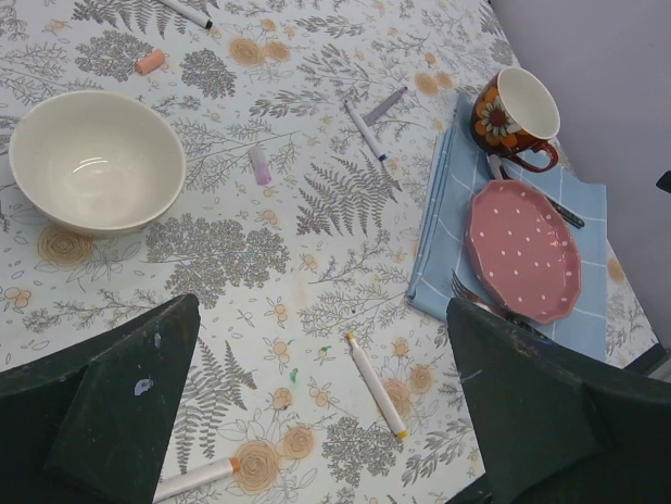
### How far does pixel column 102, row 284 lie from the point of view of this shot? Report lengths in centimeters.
The camera is 33.9 cm from pixel column 102, row 284.

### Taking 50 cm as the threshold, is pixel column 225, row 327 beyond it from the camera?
no

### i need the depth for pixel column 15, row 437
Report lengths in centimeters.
Pixel column 15, row 437 sits about 6.2 cm away.

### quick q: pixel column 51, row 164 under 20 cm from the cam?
no

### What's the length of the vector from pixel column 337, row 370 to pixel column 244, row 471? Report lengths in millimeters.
Around 119 mm.

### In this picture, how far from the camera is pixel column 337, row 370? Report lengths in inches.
Approximately 16.0 in.

